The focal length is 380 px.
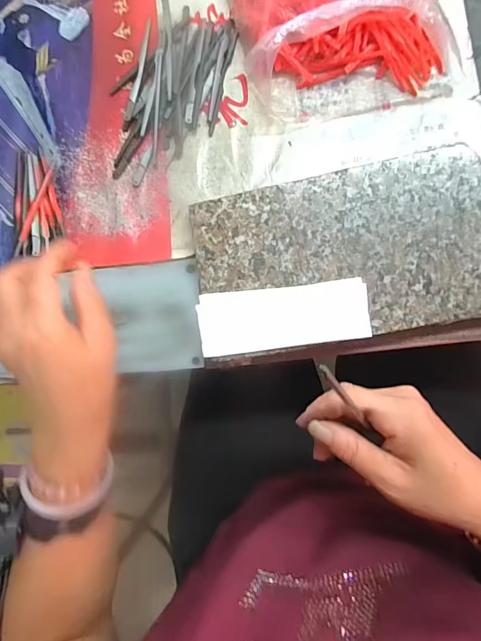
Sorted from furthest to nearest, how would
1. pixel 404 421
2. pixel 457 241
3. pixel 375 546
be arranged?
pixel 375 546, pixel 457 241, pixel 404 421

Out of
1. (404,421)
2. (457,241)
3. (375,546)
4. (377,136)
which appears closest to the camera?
(404,421)

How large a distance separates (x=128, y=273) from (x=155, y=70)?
192mm

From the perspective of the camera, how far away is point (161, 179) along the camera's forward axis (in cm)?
34.0

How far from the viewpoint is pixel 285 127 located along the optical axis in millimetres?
320

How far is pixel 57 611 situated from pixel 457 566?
303mm

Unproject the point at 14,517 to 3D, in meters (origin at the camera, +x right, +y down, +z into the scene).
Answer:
(-0.159, 0.133, 0.290)

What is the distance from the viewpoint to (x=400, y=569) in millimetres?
323

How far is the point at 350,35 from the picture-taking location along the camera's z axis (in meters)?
0.288

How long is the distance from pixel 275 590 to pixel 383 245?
0.275m

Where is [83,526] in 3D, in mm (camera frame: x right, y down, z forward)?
(-120, 151, 316)

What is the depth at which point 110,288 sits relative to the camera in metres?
0.341

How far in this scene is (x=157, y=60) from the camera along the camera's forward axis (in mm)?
323

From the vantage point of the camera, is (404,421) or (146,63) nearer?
(404,421)

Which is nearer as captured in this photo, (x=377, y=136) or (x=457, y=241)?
(x=457, y=241)

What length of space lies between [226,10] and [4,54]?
9.33 inches

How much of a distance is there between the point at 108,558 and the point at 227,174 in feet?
1.122

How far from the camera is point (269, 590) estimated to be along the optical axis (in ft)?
1.060

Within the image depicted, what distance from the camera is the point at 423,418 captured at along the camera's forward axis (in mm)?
248

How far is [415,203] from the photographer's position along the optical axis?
0.284 metres

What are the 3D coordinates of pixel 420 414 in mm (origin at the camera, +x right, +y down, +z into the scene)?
(111, 55, 249)

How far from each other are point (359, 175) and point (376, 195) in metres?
0.021
